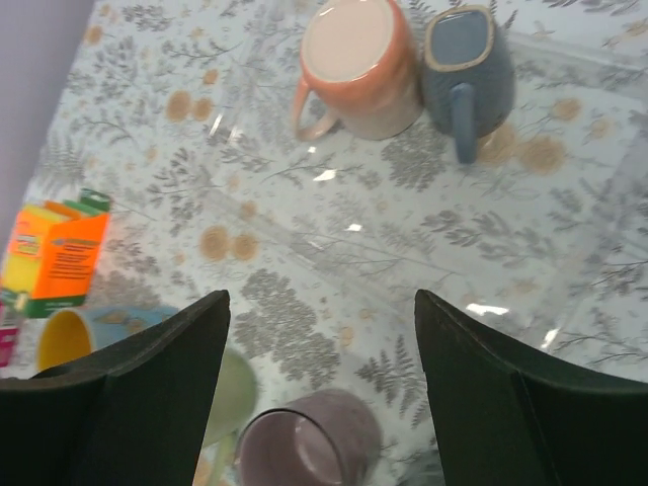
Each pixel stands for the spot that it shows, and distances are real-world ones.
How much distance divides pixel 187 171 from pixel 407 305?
0.964ft

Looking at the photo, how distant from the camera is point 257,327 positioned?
39.7cm

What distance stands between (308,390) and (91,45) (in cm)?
57.2

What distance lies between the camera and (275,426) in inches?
12.38

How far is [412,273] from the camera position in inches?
13.25

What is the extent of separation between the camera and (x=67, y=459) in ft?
0.20

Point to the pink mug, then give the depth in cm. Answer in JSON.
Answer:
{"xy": [354, 61], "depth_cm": 27.8}

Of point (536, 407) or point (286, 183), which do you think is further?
point (286, 183)

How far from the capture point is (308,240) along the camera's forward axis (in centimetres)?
38.3

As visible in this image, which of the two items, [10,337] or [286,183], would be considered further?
[10,337]

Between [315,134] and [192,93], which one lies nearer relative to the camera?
[315,134]

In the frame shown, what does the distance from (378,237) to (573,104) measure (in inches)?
7.12

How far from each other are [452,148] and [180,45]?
1.200ft

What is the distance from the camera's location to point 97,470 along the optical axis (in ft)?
0.22

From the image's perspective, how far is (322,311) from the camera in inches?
14.53

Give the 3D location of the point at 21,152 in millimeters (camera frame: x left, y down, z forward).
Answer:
(472, -148, 613)

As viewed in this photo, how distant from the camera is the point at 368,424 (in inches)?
12.73

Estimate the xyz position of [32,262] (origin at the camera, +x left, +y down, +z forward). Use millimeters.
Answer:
(341, 18, 460)
